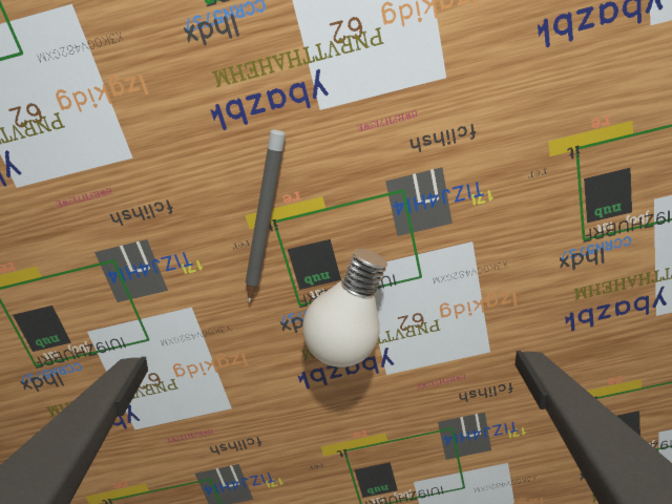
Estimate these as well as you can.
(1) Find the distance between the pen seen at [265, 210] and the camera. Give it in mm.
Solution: 374 millimetres
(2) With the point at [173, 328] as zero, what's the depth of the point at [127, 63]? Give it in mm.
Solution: -74 millimetres
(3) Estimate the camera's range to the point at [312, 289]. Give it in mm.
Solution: 410 millimetres
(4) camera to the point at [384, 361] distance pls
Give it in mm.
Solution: 436 millimetres
